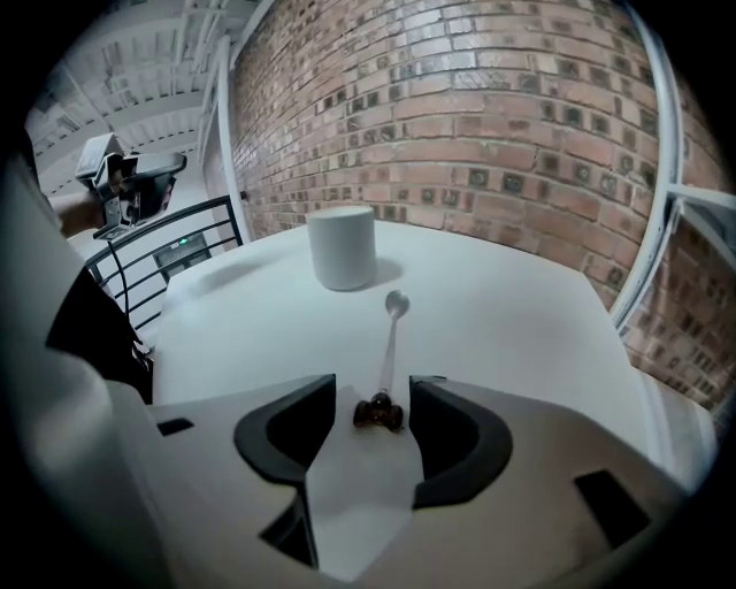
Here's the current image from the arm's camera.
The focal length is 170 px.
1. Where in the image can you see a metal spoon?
<391, 344>
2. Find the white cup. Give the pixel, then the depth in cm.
<342, 246>, 19 centimetres
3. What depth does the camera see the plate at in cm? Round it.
plate not found
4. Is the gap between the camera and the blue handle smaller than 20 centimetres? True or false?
not found
